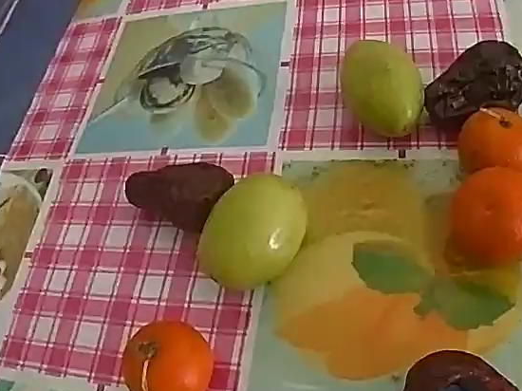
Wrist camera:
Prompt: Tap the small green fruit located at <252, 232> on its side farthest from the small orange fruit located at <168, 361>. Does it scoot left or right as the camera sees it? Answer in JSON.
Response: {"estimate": "left"}

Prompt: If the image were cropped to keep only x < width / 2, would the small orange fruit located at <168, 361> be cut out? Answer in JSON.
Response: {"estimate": "no"}

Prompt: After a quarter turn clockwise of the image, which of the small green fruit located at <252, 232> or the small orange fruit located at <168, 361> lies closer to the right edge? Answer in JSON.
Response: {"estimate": "the small green fruit"}

